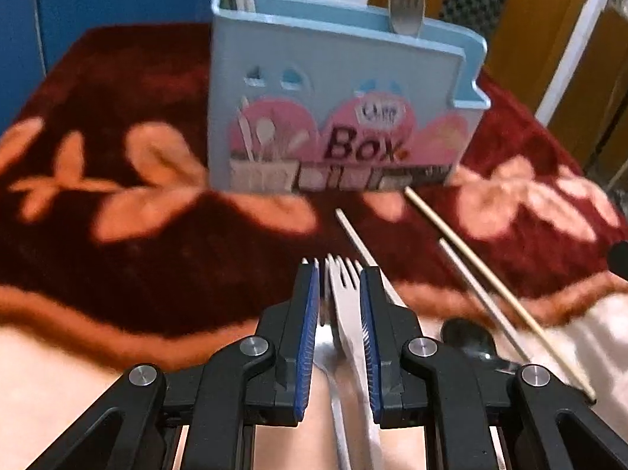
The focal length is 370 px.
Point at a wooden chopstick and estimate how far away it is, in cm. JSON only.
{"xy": [417, 201], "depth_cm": 24.5}
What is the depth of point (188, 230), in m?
0.192
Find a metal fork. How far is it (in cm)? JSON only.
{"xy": [328, 354], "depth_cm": 15.7}
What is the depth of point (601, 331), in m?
0.186
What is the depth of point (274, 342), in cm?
8.3
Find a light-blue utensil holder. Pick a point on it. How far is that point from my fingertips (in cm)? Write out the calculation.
Where the fingertips would meet: at (341, 276), depth ≈ 13.1 cm
Light-blue utensil holder: at (319, 100), depth ≈ 19.8 cm
Forward = object depth - fingertip depth = 19.8 - 13.1 = 6.7 cm
Right of the fingertips ≈ -1.3 cm
Down from the fingertips ≈ -7.9 cm
Straight-line distance = sqrt(forward^2 + right^2 + down^2) = sqrt(6.7^2 + (-1.3)^2 + (-7.9)^2) = 10.4 cm
